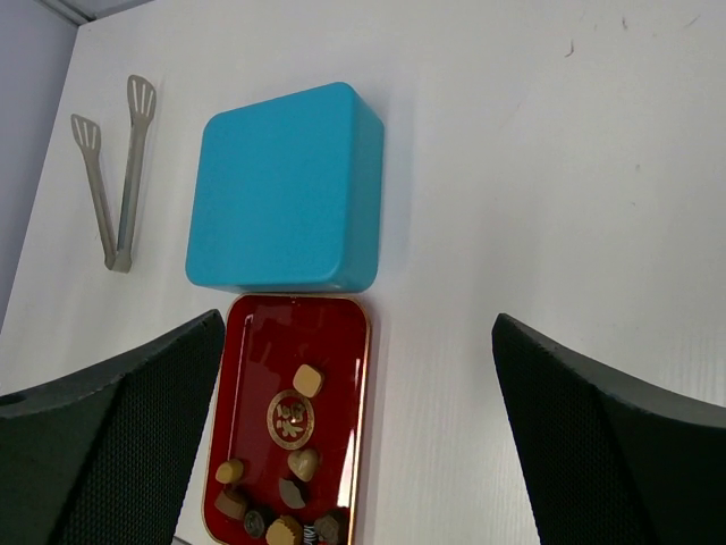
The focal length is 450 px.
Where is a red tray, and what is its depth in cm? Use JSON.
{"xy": [278, 334], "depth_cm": 44.8}
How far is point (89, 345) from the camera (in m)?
0.588
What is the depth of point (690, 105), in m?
0.323
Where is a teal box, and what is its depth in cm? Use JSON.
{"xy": [286, 215], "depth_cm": 39.2}
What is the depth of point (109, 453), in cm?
8.4
